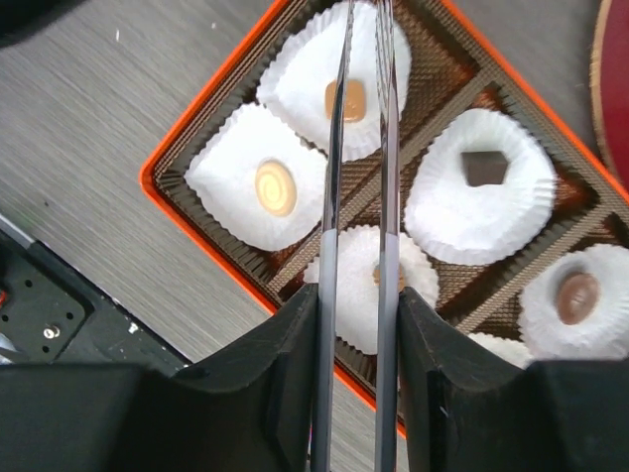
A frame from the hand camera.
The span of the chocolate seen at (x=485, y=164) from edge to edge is 26 millimetres.
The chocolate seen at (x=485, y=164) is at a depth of 261 millimetres.
